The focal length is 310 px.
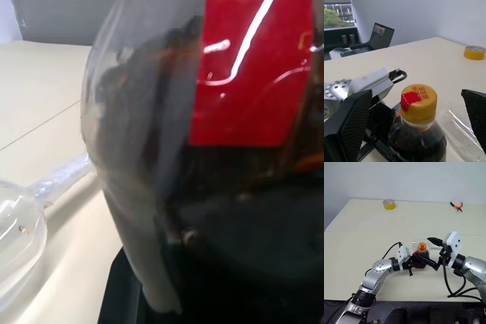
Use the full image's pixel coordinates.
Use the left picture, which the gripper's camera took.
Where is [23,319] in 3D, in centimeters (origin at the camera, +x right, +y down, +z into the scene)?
(-6.8, 7.8, 15.2)

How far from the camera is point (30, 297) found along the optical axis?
0.162 m

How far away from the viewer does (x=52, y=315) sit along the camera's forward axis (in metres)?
0.154

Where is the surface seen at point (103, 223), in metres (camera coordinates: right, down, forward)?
(-0.039, 0.041, 0.204)

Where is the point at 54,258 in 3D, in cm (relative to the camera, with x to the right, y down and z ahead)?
(-6.3, 5.7, 18.3)

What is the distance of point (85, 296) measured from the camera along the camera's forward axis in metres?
0.161

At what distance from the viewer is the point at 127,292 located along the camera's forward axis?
0.214ft

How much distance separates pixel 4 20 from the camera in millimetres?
704

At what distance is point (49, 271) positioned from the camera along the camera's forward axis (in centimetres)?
17.5

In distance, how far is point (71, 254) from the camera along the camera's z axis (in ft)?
0.608

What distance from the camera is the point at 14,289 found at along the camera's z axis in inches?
6.12

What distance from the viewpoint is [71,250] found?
0.188m
